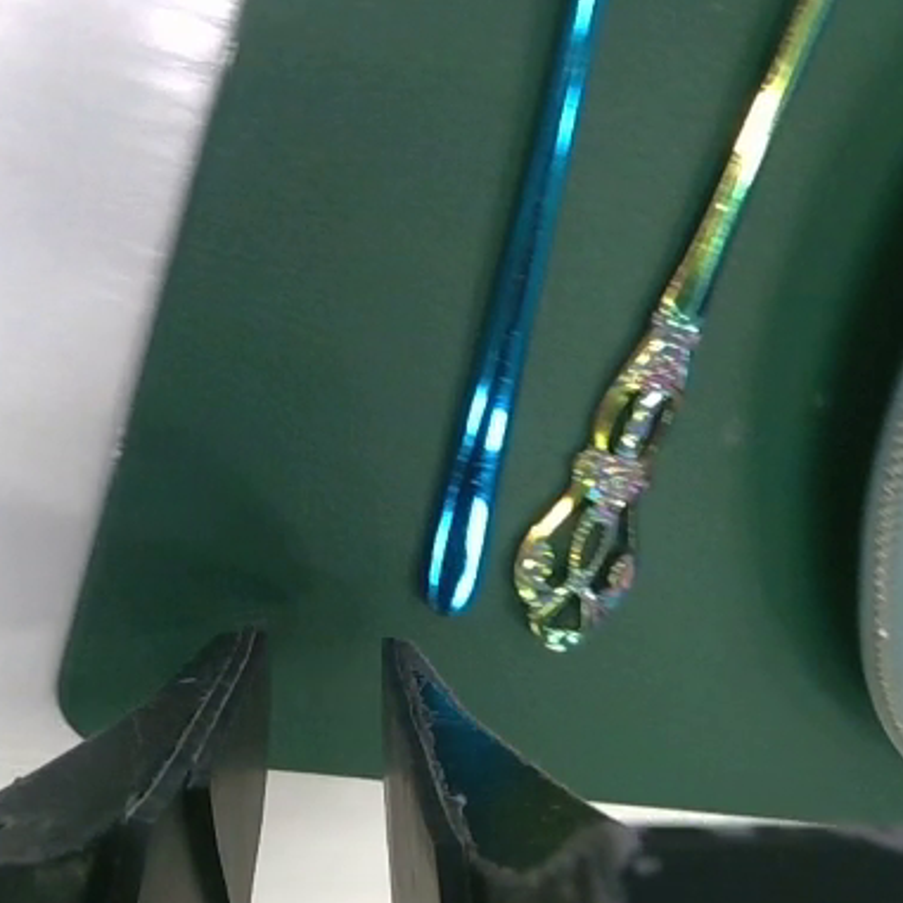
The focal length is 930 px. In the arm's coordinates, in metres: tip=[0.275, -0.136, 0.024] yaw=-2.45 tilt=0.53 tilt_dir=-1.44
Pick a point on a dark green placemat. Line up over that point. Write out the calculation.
Dark green placemat: at (309, 356)
Going straight down, the gripper lands at: (299, 598)
Gap right in the picture ≈ 0.002 m
Gap up in the picture ≈ 0.044 m
Picture right, in the arm's axes = (cos(yaw), sin(yaw)) = (cos(-2.45), sin(-2.45)) = (-0.770, -0.638)
Picture up, in the arm's axes = (-sin(yaw), cos(yaw)) = (0.638, -0.770)
Move = gap right * picture right + gap up * picture up = 0.002 * (-0.770, -0.638) + 0.044 * (0.638, -0.770) = (0.027, -0.035) m
New position = tip + move = (0.275, -0.136) + (0.027, -0.035) = (0.302, -0.171) m
Length of the move = sqrt(0.027^2 + (-0.035)^2) = 0.044 m
Lined up before the move (within 0.02 m)? 0.044 >= 0.02, so no
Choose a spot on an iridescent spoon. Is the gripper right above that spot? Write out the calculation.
Iridescent spoon: at (572, 598)
Going straight down, the gripper lands at: (299, 598)
Gap right in the picture ≈ 0.053 m
Gap up in the picture ≈ -0.007 m
Picture right, in the arm's axes = (cos(yaw), sin(yaw)) = (cos(-2.45), sin(-2.45)) = (-0.770, -0.638)
Picture up, in the arm's axes = (-sin(yaw), cos(yaw)) = (0.638, -0.770)
Move = gap right * picture right + gap up * picture up = 0.053 * (-0.770, -0.638) + (-0.007) * (0.638, -0.770) = (-0.045, -0.028) m
New position = tip + move = (0.275, -0.136) + (-0.045, -0.028) = (0.230, -0.164) m
Length of the move = sqrt((-0.045)^2 + (-0.028)^2) = 0.053 m
Lined up (within 0.02 m)? 0.053 >= 0.02, so no
